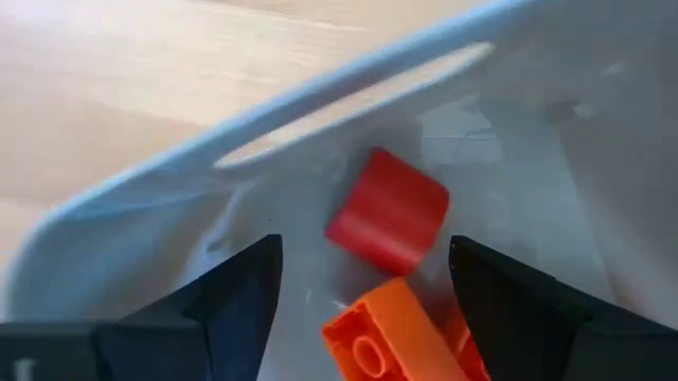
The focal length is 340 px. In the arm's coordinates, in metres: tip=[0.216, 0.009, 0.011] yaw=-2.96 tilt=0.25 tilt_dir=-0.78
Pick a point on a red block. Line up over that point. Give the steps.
Red block: at (387, 221)
Where the gripper would land: (371, 239)
Gap right in the picture ~ 0.005 m
Gap up in the picture ~ 0.006 m
Picture right, in the arm's axes = (cos(yaw), sin(yaw)) = (cos(-2.96), sin(-2.96)) = (-0.984, -0.181)
Picture up, in the arm's axes = (-sin(yaw), cos(yaw)) = (0.181, -0.984)
Move = gap right * picture right + gap up * picture up = 0.005 * (-0.984, -0.181) + 0.006 * (0.181, -0.984) = (-0.004, -0.007) m
Goal = tip + move = (0.216, 0.009) + (-0.004, -0.007) = (0.212, 0.002) m
Length of the move = sqrt((-0.004)**2 + (-0.007)**2) = 0.008 m
Lined up before the move (within 0.02 m)? 0.008 < 0.02, so yes
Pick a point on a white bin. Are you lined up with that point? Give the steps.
White bin: at (540, 130)
Where the gripper would land: (371, 239)
Gap right in the picture ~ 0.058 m
Gap up in the picture ~ 0.037 m
Picture right, in the arm's axes = (cos(yaw), sin(yaw)) = (cos(-2.96), sin(-2.96)) = (-0.984, -0.181)
Picture up, in the arm's axes = (-sin(yaw), cos(yaw)) = (0.181, -0.984)
Move = gap right * picture right + gap up * picture up = 0.058 * (-0.984, -0.181) + 0.037 * (0.181, -0.984) = (-0.050, -0.047) m
Goal = tip + move = (0.216, 0.009) + (-0.050, -0.047) = (0.166, -0.038) m
Length of the move = sqrt((-0.050)**2 + (-0.047)**2) = 0.069 m
Lined up (within 0.02 m)? 0.069 >= 0.02, so no
